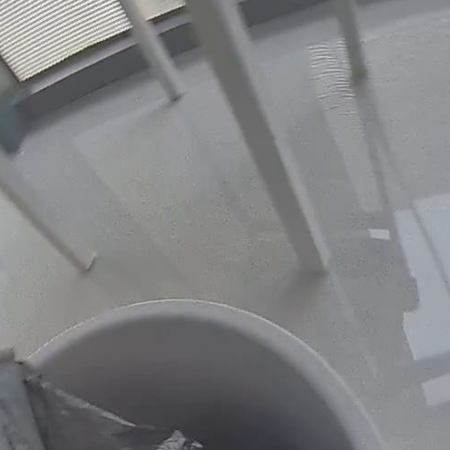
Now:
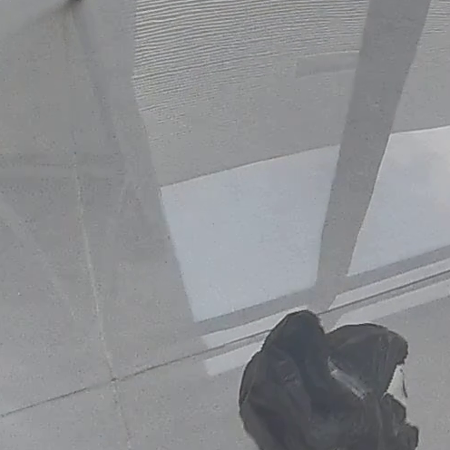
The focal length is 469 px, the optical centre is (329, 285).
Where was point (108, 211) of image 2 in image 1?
out of view
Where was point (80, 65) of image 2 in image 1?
[394, 145]
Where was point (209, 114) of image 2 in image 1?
out of view
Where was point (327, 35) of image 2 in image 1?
out of view
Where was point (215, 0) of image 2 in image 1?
out of view
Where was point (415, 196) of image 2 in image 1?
out of view
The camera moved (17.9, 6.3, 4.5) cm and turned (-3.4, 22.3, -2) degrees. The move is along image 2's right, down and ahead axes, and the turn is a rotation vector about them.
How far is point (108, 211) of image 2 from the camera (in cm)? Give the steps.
Match in image 1: out of view, so can't triangulate
Depth ≈ 42.0 cm
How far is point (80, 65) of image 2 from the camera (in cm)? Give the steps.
Match in image 1: (394, 145)
Lens distortion: too large to triangulate
Depth ≈ 51.9 cm
